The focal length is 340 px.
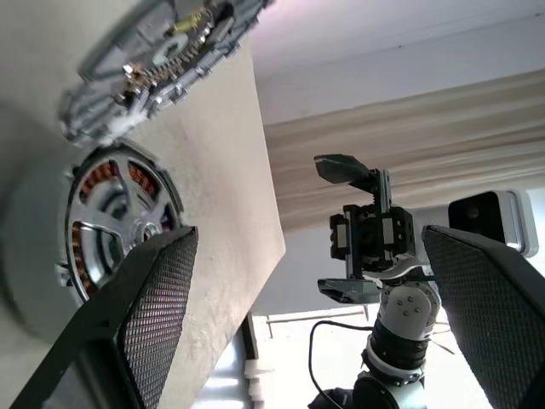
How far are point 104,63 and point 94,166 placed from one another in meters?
0.06

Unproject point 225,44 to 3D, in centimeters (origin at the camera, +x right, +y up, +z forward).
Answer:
(-2.1, 6.7, 13.8)

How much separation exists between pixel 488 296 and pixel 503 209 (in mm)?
169

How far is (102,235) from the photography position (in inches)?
5.29

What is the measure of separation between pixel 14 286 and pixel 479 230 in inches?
9.78

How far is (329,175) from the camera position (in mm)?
240

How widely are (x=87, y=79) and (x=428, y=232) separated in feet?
0.35

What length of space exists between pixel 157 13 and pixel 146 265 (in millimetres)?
61

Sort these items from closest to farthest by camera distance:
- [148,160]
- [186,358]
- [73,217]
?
[73,217] → [148,160] → [186,358]

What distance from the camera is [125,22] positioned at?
0.08 metres

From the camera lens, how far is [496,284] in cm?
6.9

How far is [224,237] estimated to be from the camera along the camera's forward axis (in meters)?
0.40

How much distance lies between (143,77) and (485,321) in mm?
120

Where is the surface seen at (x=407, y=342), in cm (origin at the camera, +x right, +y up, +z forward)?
(12.9, -13.4, 32.7)

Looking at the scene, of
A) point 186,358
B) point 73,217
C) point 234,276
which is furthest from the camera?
point 234,276

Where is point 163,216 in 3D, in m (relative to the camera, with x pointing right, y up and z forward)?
(-0.061, -0.006, 0.182)

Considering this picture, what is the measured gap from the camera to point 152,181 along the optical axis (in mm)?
177

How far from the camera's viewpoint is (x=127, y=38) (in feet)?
0.27

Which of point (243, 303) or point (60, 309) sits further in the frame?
point (243, 303)

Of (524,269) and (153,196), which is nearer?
(524,269)

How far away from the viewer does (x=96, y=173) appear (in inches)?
5.38

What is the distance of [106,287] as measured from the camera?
6.7 centimetres

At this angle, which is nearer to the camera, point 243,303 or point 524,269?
point 524,269
